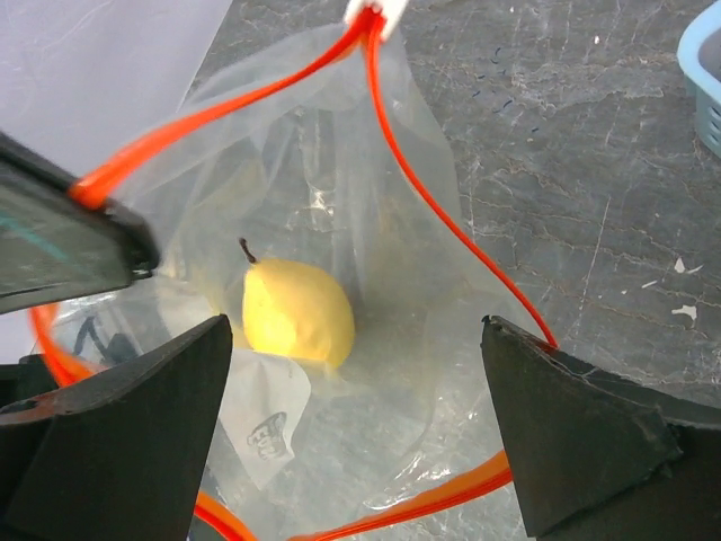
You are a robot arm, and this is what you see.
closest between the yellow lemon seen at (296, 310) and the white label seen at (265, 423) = the yellow lemon
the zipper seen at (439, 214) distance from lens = 0.327 m
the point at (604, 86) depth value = 0.280 m
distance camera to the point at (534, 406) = 0.105 m
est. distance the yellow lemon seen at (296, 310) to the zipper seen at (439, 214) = 0.126 m
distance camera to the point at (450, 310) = 0.314 m
